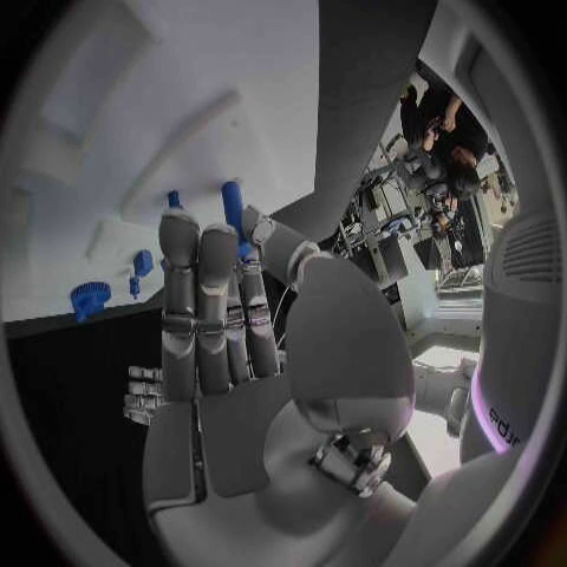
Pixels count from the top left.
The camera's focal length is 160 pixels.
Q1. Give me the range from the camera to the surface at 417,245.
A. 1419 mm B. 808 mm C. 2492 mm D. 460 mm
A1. C. 2492 mm

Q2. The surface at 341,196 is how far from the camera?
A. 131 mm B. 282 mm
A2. B. 282 mm

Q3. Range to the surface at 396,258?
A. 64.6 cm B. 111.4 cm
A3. B. 111.4 cm

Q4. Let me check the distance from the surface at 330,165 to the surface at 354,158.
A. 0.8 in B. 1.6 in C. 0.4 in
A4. B. 1.6 in

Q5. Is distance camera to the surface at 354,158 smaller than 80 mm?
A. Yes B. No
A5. B. No

